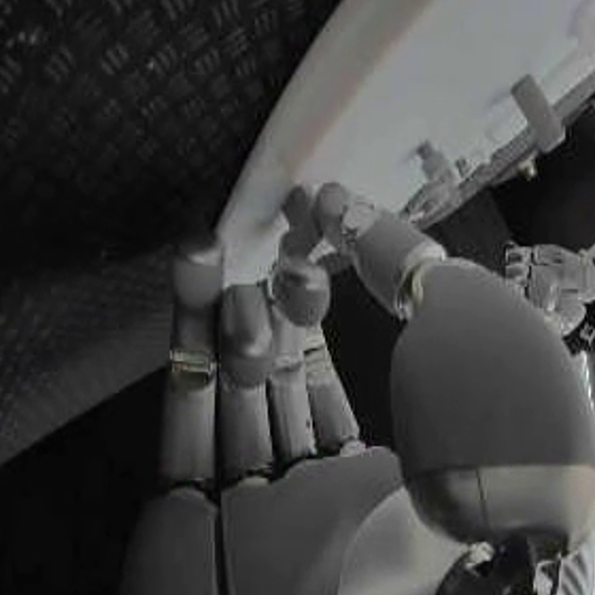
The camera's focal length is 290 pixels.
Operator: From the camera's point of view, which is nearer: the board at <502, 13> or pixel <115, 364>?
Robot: the board at <502, 13>
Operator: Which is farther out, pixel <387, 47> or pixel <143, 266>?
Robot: pixel <143, 266>
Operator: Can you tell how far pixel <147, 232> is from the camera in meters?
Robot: 0.103m
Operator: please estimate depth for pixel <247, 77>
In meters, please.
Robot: 0.073m
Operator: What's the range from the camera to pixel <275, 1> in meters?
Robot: 0.057m
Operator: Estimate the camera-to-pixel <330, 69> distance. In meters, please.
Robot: 0.069m
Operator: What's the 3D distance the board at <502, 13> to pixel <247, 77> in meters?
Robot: 0.083m
